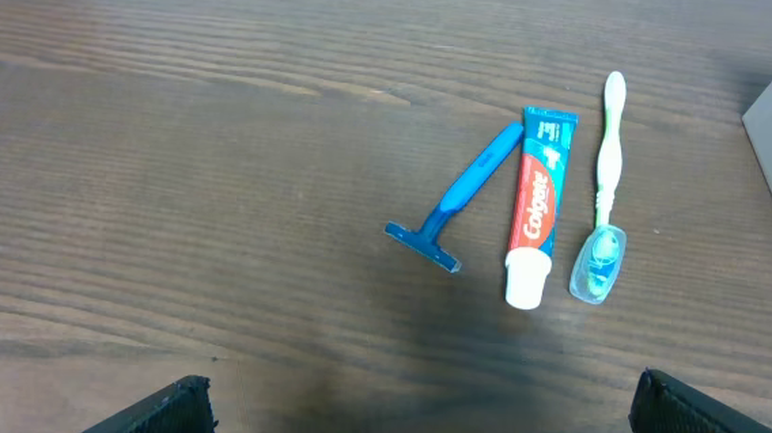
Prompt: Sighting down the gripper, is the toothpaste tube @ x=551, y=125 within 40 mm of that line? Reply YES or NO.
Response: NO.

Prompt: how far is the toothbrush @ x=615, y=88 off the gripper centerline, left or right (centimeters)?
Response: right by 14

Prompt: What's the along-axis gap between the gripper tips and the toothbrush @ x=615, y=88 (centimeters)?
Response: 24

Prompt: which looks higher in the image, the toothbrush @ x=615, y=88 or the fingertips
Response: The toothbrush @ x=615, y=88.

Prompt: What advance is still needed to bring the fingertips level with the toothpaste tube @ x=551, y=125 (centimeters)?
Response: 20

